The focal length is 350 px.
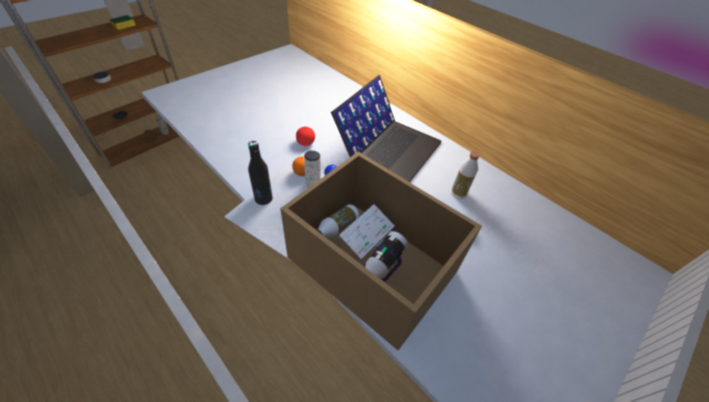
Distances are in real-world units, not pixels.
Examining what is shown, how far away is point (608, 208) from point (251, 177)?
3.706 ft

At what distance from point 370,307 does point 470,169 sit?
22.42 inches

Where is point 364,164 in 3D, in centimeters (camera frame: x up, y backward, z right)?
(10.6, -101.4, 2.8)

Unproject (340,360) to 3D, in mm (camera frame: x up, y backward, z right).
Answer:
(-734, -1608, -64)

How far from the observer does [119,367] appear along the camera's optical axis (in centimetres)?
153.2

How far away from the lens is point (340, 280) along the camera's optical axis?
2.815 ft

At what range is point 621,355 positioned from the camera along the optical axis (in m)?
0.891

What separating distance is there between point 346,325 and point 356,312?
0.878 metres

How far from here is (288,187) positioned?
1.208 meters

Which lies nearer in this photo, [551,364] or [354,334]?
[551,364]

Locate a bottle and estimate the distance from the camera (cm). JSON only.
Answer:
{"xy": [339, 221], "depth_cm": 99.9}

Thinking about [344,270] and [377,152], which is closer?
[344,270]

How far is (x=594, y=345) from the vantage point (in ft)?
2.966

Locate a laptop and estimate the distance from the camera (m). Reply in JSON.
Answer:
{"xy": [381, 131], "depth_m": 1.423}

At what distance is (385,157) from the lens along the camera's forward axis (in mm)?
1329

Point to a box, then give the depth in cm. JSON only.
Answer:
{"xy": [364, 233], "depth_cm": 100.1}

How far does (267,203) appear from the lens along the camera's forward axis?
45.19 inches

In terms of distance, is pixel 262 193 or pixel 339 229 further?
pixel 262 193

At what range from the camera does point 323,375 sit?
1.561m

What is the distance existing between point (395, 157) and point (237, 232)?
116.4 centimetres
